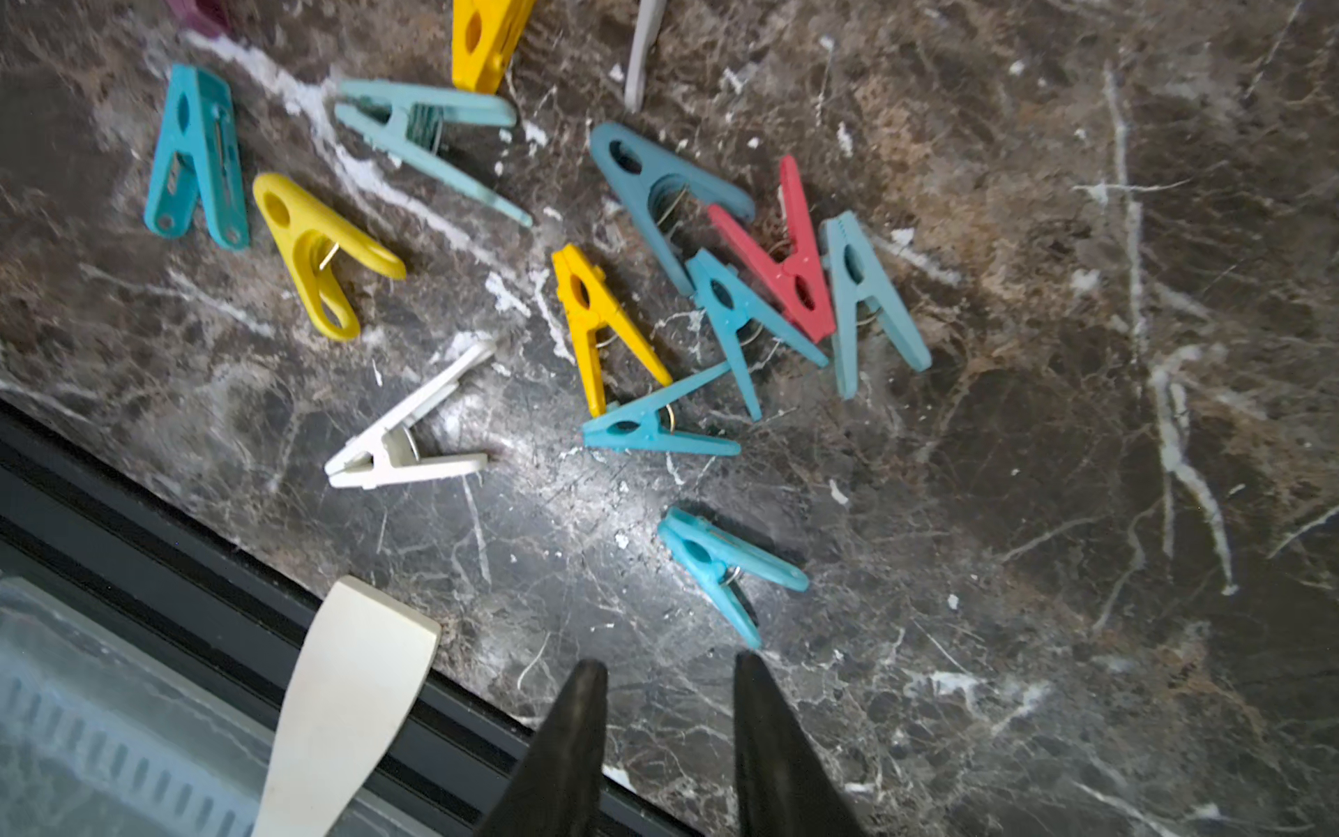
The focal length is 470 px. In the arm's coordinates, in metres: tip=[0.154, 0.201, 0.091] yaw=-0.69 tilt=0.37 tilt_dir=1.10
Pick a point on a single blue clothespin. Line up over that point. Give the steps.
Single blue clothespin: pixel (727, 569)
Where the gripper would land: (687, 546)
Error right in the image ~ 0.015 m
Error up in the image ~ -0.012 m
Image right, in the arm's axes = (cos(yaw), sin(yaw)) = (cos(-0.69), sin(-0.69)) = (0.771, -0.637)
Image up, in the arm's axes = (-sin(yaw), cos(yaw)) = (0.637, 0.771)
Move = error right * image right + error up * image up = 0.015 * (0.771, -0.637) + (-0.012) * (0.637, 0.771) = (0.004, -0.019) m
Target = tip + move = (0.154, 0.201) + (0.004, -0.019) = (0.158, 0.182) m
Distance to move = sqrt(0.004**2 + (-0.019)**2) = 0.019 m
Lined up before the move (within 0.02 m)? 0.019 < 0.02, so yes
